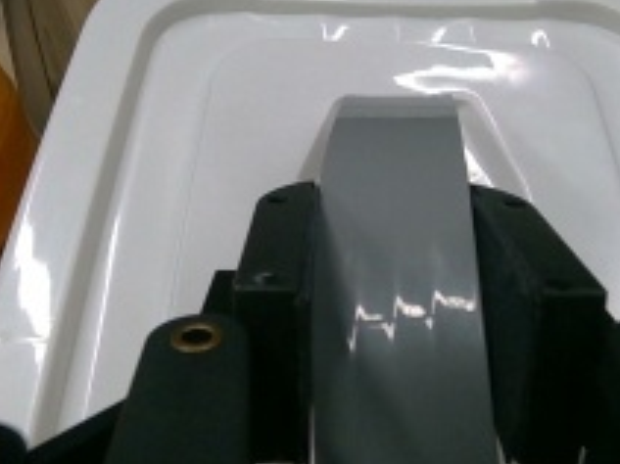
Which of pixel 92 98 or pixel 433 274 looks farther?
pixel 92 98

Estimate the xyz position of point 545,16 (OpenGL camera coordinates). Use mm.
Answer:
(69, 63, -180)

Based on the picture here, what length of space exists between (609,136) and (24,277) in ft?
0.47

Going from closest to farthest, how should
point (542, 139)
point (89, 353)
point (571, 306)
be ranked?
point (571, 306)
point (89, 353)
point (542, 139)

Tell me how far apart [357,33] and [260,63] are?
0.096 feet

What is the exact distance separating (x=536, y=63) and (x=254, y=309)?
0.446ft

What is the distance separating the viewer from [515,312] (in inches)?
3.01

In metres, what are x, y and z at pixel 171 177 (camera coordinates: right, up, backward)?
(-0.033, 0.013, -0.153)

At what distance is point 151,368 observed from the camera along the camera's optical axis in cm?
6.4

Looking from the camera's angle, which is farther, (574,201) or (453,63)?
(453,63)

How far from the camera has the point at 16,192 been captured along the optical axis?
0.29 meters

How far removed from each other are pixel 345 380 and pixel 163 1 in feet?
0.43

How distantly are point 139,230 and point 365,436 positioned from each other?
0.266 ft

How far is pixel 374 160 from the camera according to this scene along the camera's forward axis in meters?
0.10

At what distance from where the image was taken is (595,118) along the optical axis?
16.6 cm

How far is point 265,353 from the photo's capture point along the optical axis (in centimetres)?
7.4

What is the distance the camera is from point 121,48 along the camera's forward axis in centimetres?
16.5

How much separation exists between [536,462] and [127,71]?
131 mm

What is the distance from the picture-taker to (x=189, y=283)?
133mm

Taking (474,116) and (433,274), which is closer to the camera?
(433,274)

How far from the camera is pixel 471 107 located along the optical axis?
0.17 m

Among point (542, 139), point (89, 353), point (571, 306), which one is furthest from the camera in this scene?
point (542, 139)

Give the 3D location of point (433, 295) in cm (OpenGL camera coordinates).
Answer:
(1.6, -0.8, -8.5)
